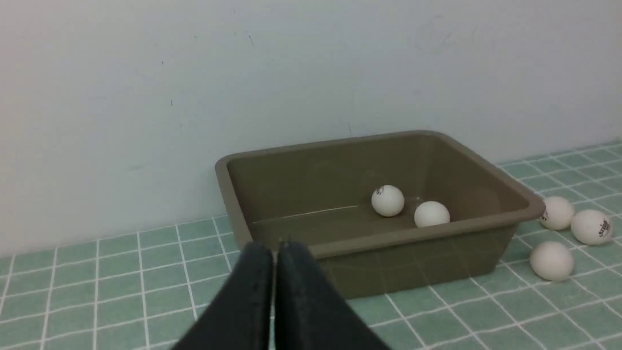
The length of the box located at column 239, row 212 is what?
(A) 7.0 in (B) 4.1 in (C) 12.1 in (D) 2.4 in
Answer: (C)
